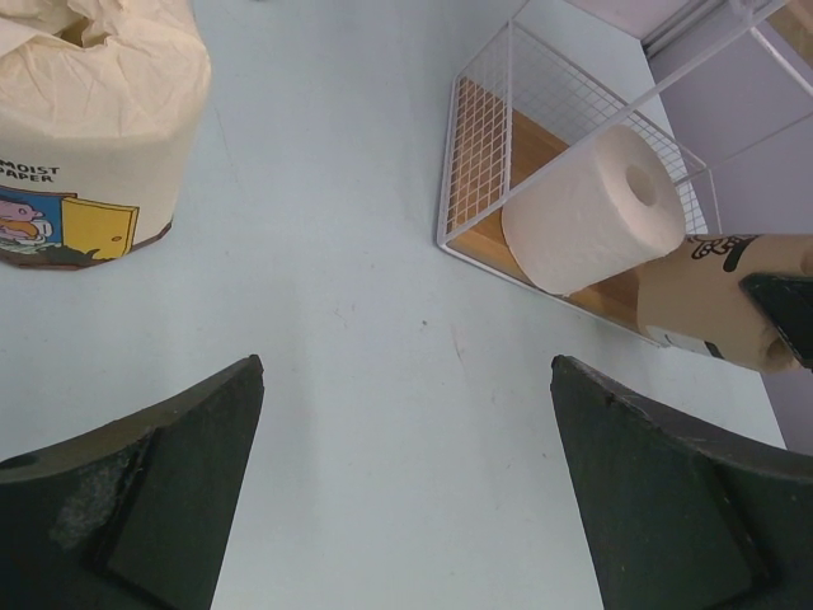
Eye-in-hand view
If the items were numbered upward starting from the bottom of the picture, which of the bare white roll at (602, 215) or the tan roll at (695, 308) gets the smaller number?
the tan roll
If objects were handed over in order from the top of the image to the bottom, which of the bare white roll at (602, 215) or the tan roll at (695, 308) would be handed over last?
the tan roll
